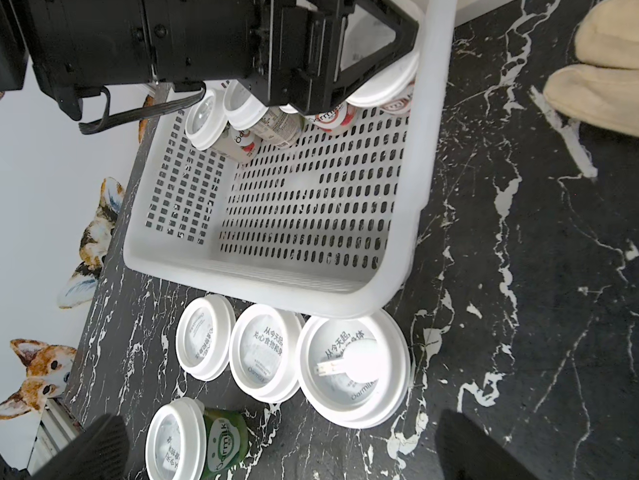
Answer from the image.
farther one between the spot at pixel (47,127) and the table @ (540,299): The spot at pixel (47,127)
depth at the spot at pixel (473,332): 24.4 cm
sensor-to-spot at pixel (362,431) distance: 26.7 cm
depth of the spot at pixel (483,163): 27.4 cm
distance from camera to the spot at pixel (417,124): 19.6 cm
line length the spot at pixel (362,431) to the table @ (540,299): 15.5 cm
